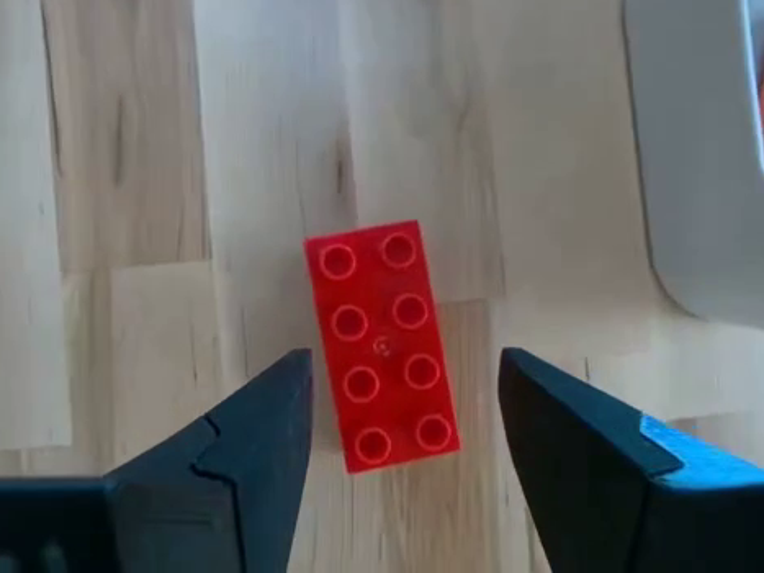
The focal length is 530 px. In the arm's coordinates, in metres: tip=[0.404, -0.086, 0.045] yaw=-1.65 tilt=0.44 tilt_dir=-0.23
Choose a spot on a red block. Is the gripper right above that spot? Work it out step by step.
Red block: at (368, 264)
Spot straight below the gripper: (395, 360)
Error right in the picture ≈ -0.007 m
Error up in the picture ≈ 0.024 m
Picture right, in the arm's axes = (cos(yaw), sin(yaw)) = (cos(-1.65), sin(-1.65)) = (-0.079, -0.997)
Picture up, in the arm's axes = (-sin(yaw), cos(yaw)) = (0.997, -0.079)
Move = error right · picture right + error up · picture up = -0.007 · (-0.079, -0.997) + 0.024 · (0.997, -0.079) = (0.024, 0.005) m
Goal = tip + move = (0.404, -0.086) + (0.024, 0.005) = (0.428, -0.081) m
Distance to move = √(0.024² + 0.005²) = 0.025 m
Lined up (within 0.02 m)? 0.025 ≥ 0.02, so no
